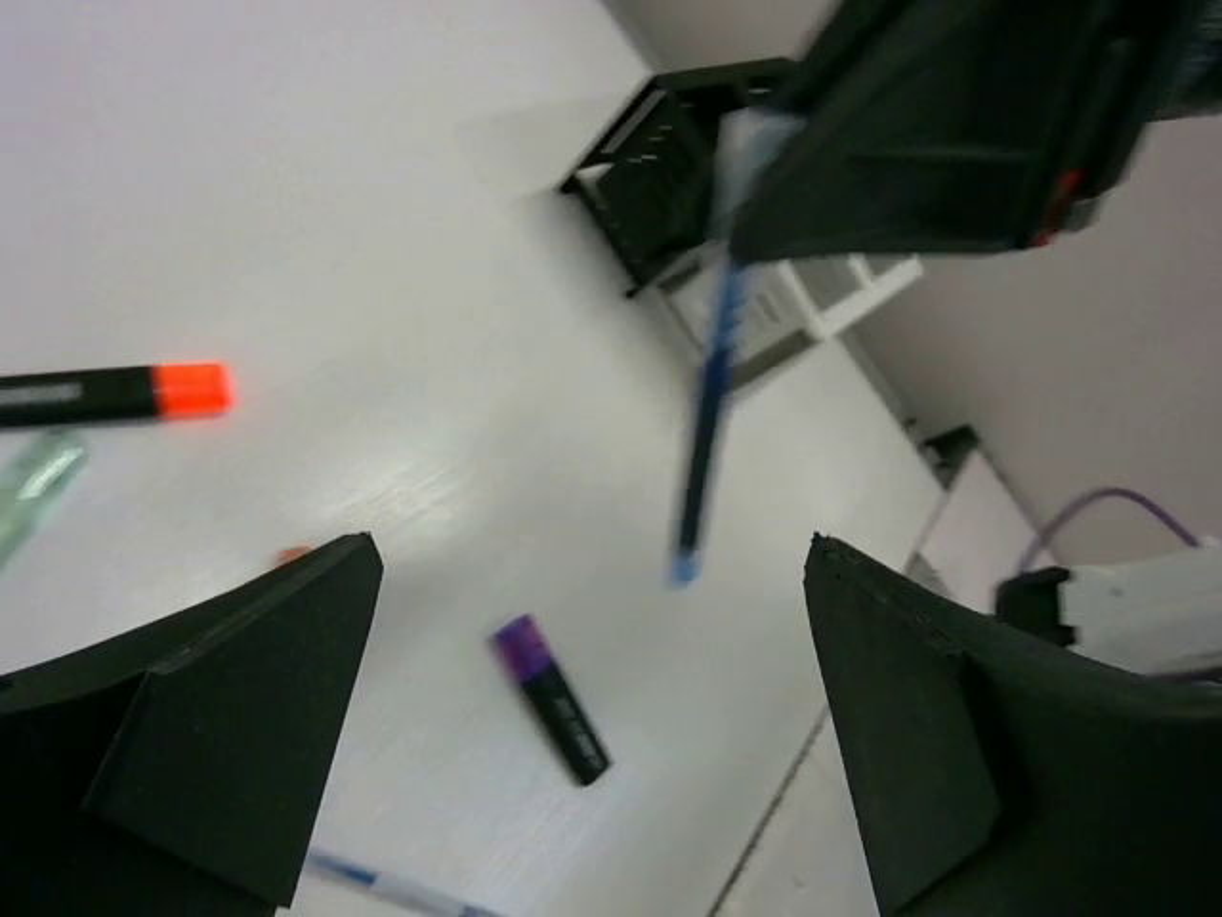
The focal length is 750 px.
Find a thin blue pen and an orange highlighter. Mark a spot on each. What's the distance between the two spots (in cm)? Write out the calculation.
Thin blue pen: pixel (396, 889), depth: about 36.9 cm
Orange highlighter: pixel (172, 390), depth: about 37.4 cm
Offset in the image plane: about 27.3 cm
Depth offset = 37.4 - 36.9 = 0.5 cm
Straight-line distance = sqrt(offset in the image plane^2 + depth offset^2) = sqrt(27.3^2 + 0.5^2) = 27.3 cm
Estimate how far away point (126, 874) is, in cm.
7.6
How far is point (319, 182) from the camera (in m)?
0.481
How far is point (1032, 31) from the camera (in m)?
0.167
